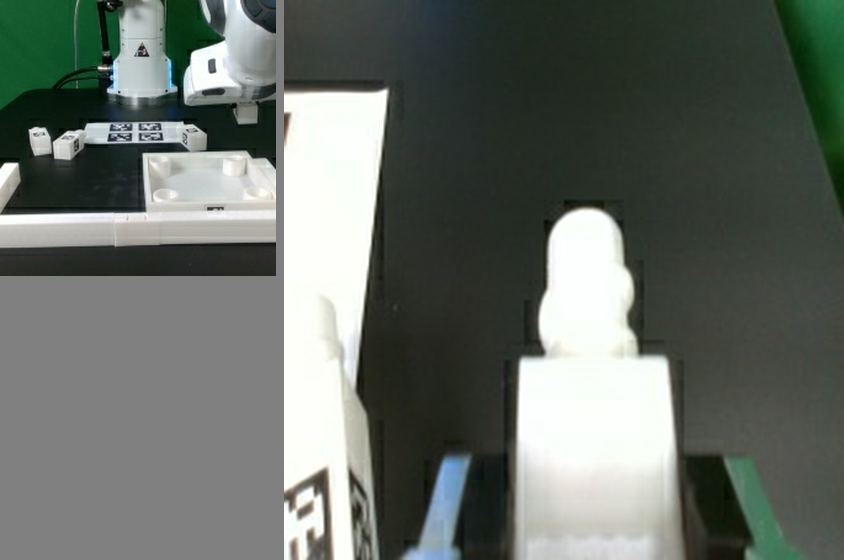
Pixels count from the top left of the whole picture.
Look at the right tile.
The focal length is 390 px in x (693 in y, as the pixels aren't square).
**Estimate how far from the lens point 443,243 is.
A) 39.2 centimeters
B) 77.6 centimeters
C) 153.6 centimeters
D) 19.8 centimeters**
D) 19.8 centimeters

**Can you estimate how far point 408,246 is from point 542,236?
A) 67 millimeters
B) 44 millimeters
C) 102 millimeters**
A) 67 millimeters

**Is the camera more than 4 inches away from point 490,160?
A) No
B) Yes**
B) Yes

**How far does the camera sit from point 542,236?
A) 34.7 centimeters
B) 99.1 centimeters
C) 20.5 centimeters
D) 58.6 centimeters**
C) 20.5 centimeters

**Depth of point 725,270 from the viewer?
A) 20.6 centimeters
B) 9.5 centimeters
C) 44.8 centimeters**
A) 20.6 centimeters

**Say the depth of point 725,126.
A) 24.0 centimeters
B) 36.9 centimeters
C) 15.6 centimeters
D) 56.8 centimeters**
A) 24.0 centimeters

